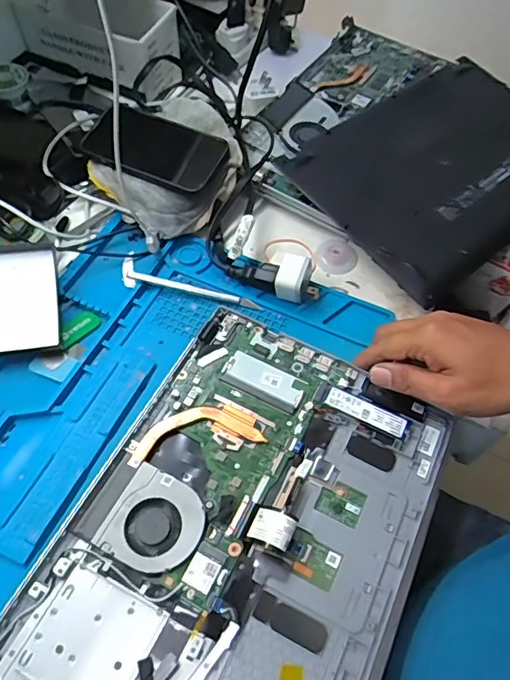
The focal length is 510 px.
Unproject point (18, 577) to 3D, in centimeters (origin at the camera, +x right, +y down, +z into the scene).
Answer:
(-17.2, 17.3, 36.8)

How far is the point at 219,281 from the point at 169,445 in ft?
0.60

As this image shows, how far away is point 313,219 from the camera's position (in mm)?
557

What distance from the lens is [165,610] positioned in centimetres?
35.3

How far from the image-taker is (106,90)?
654 millimetres

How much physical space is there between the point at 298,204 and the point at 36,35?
1.338 ft

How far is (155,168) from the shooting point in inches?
20.75

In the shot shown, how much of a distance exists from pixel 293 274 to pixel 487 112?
0.38 metres

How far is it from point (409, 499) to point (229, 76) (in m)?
0.61

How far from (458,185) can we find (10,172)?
0.48 metres

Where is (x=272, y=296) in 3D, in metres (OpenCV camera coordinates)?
(0.018, -0.043, 0.510)

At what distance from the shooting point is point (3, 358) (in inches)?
17.84

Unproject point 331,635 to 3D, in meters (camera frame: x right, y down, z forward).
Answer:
(0.053, 0.206, 0.349)

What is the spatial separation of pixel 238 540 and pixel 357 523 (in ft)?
0.31

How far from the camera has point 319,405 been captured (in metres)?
0.44

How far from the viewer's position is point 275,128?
0.63m

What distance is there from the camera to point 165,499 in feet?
1.28

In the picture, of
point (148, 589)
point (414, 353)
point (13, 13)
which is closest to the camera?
point (148, 589)

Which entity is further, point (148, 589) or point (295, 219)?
point (295, 219)

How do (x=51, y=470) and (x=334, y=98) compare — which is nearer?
(x=51, y=470)

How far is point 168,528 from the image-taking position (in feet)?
1.25

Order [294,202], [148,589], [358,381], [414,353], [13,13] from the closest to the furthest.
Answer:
[148,589], [414,353], [358,381], [294,202], [13,13]
